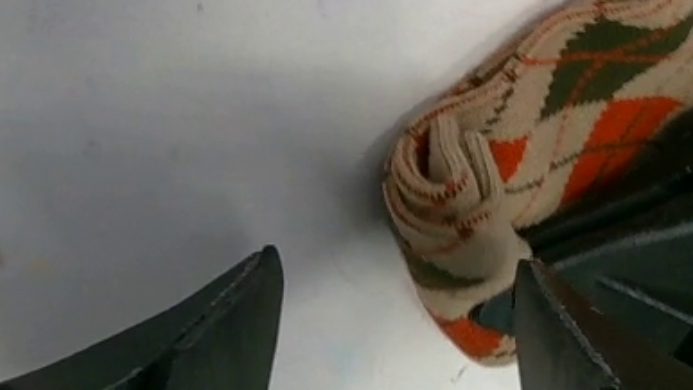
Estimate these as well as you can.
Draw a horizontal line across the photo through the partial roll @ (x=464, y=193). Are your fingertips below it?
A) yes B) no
A
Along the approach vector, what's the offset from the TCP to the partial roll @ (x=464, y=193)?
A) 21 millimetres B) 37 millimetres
A
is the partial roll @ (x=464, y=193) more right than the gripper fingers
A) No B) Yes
B
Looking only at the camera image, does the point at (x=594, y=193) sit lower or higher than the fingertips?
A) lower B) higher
B
